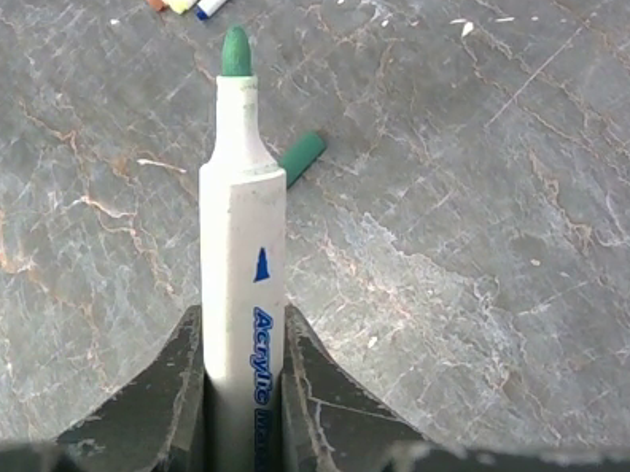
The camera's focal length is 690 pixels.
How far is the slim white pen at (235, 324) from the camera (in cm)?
10.2
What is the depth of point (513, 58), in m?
0.316
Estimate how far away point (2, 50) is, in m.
0.472
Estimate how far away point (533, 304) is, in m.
0.276
